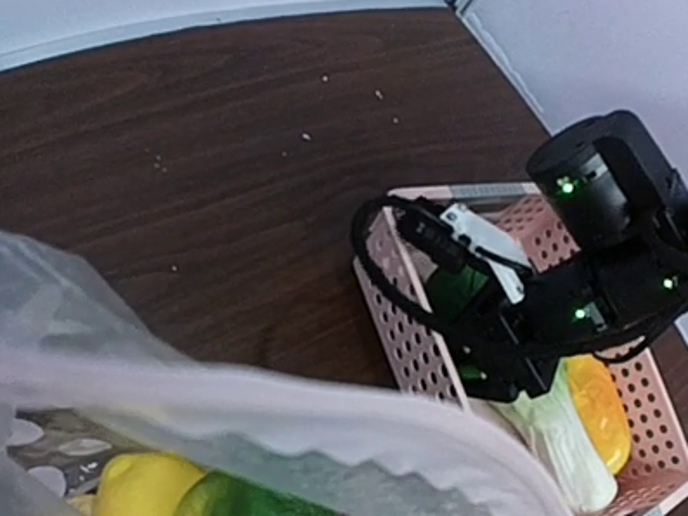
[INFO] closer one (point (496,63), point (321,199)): Point (321,199).
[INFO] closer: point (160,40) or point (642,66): Point (160,40).
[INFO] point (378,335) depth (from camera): 17.7 in.
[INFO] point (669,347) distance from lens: 23.3 in.
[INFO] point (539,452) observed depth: 16.2 in.
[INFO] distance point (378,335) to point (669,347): 14.8 in.
